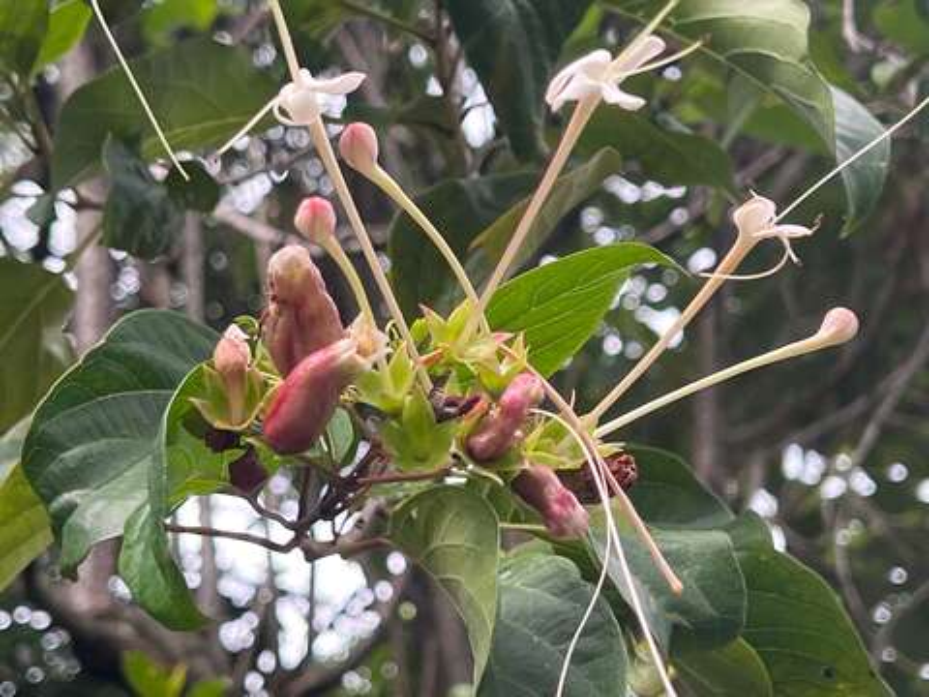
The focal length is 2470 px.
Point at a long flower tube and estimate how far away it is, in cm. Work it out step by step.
Position in the image: (817, 341)
Opposite edges: (595, 432), (856, 320)
Apparent size = √((856 - 595)² + (432 - 320)²) = 284 px
Real size ≈ 4.1 cm
Distance from the camera = focal length · real size / apparent size = 2470 · 4.1 / 284 = 35.7 cm
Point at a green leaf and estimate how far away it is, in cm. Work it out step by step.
Position in the image: (109, 426)
Opposite edges: (62, 564), (167, 312)
Apparent size = √((167 - 62)² + (564 - 312)²) = 273 px
Real size ≈ 4.1 cm
Distance from the camera = focal length · real size / apparent size = 2470 · 4.1 / 273 = 37.1 cm
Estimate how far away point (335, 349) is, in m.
0.332
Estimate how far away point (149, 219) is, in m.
0.469
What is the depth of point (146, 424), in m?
0.374
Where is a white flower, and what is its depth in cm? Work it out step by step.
Position in the image: (602, 76)
Opposite edges: (546, 97), (662, 49)
Apparent size = √((662 - 546)² + (97 - 49)²) = 126 px
Real size ≈ 1.7 cm
Distance from the camera = focal length · real size / apparent size = 2470 · 1.7 / 126 = 33.3 cm
